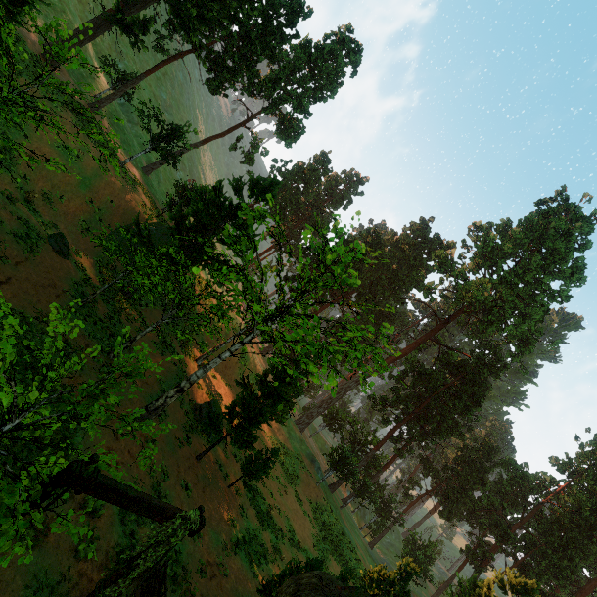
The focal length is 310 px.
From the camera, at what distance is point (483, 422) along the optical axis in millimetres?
68212

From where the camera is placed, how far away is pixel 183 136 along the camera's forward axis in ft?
95.6

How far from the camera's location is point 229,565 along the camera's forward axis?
14.6 m

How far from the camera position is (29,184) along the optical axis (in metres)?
19.0

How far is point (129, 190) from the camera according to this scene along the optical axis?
26.9 meters

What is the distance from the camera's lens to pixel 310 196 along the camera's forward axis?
46.3 m

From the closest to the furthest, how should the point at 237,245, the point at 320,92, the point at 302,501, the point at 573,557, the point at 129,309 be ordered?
1. the point at 237,245
2. the point at 129,309
3. the point at 302,501
4. the point at 320,92
5. the point at 573,557

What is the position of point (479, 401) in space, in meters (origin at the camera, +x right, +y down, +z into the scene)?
(23.28, 13.25, 40.60)

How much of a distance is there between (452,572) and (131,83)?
109 metres

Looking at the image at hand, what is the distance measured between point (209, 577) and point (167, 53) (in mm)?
42115

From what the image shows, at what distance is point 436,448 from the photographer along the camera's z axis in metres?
68.3

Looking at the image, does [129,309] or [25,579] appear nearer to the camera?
[25,579]

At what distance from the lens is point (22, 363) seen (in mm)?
10912

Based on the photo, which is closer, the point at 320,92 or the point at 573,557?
the point at 320,92

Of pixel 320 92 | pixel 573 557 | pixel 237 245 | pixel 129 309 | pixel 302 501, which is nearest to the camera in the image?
pixel 237 245

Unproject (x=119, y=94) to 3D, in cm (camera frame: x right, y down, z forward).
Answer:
(-1717, -1967, 2976)

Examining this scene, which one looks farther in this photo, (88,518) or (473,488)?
(473,488)

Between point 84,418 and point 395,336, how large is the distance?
211 ft

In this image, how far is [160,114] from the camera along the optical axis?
27251 millimetres

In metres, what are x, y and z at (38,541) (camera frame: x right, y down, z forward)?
(-6.32, 5.91, 7.75)

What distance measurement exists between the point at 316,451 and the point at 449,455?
2956cm

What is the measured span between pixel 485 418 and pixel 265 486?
211ft

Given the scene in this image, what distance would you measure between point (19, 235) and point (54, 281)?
2.55 meters
